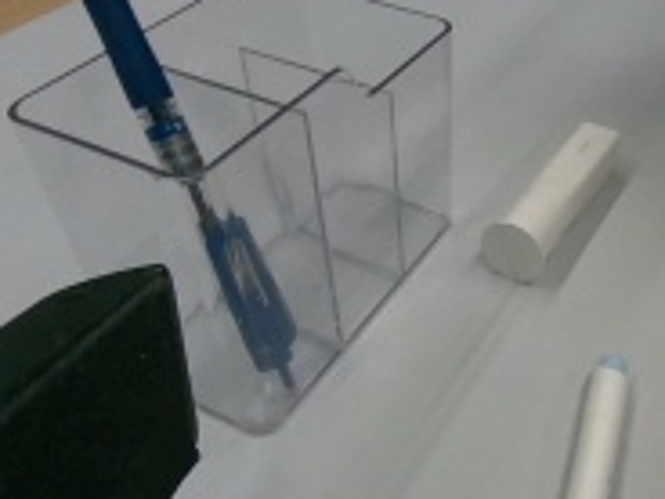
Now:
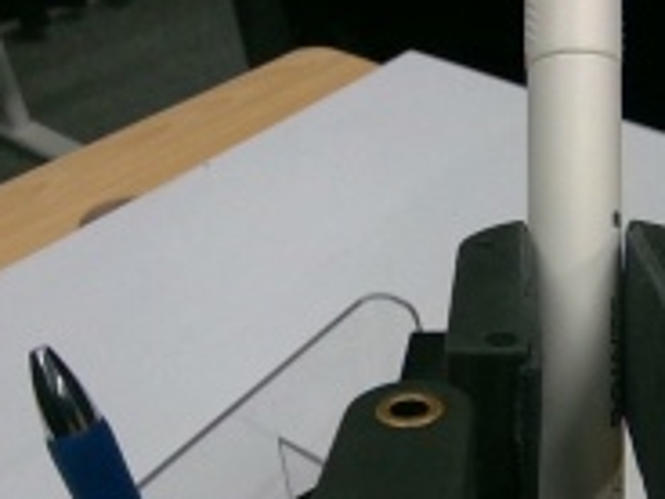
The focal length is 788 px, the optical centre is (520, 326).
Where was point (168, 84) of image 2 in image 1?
out of view
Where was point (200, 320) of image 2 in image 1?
hidden
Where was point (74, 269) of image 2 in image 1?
[44, 42]
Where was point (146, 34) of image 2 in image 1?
out of view
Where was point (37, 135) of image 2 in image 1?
out of view
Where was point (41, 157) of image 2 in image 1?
out of view
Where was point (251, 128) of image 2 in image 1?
out of view
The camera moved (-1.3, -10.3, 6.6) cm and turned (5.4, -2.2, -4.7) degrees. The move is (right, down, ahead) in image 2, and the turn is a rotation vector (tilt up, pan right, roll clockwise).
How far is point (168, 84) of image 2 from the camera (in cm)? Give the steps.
Match in image 1: out of view, so can't triangulate
Depth ≈ 188.1 cm
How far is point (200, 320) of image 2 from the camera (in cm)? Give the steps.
Match in image 1: hidden, so can't triangulate
Depth ≈ 35.2 cm
